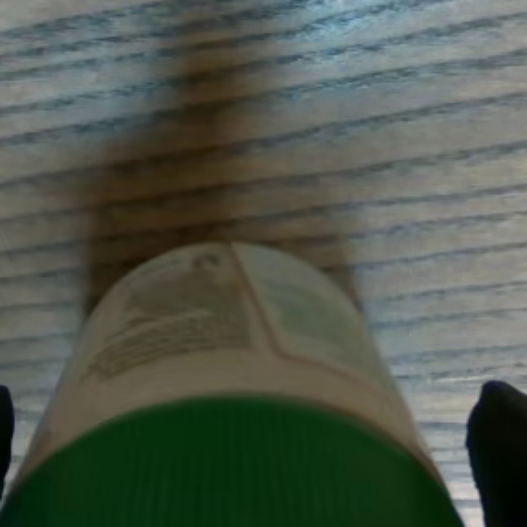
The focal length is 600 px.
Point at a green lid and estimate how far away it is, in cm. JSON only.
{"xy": [213, 461], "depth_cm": 7.1}
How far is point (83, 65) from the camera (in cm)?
12.2
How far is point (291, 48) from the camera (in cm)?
12.2
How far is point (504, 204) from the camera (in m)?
0.13
